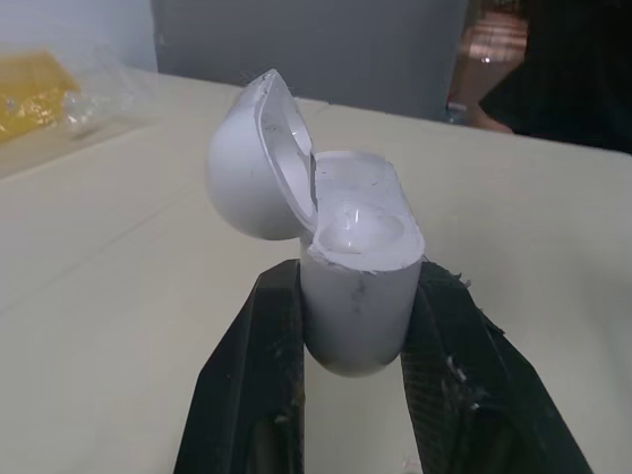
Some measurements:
How far back from the white case at (355,252) is the point at (74,167) along the optical axis? [inches]
Answer: 13.0 inches
Find the depth of the point at (331,178). [inches]
Answer: 3.3 inches
What's the straight distance from the point at (358,296) over to the white case at (355,252)? [inches]
Answer: 0.3 inches
What's the length of the vector from the point at (74,167) to the point at (518,372)? [inches]
Answer: 16.8 inches
Camera-to-point at (358,296) range? [inches]
Answer: 2.7 inches
Depth to the point at (109,240), please. [inches]
Answer: 12.1 inches
How much distance separates the camera from the point at (253,141)? [inches]
Answer: 2.7 inches
